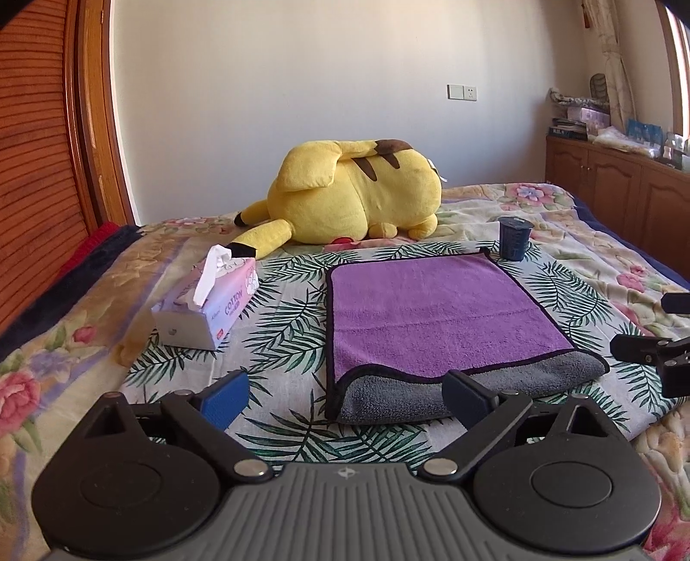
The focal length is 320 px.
What's the depth to the towel at (436,311), in meters? Digits only.

0.379

What's the depth to the surface at (339,181), in meters? Digits only.

0.609

What's the depth to the surface at (115,99), in meters? Digits only.

1.140

What's the depth to the surface at (377,215), in meters? Digits only.

0.646

What's the depth to the surface at (366,457), in meters? Digits only.

0.218

What's the depth to the surface at (325,113), in meters? Digits only.

1.386

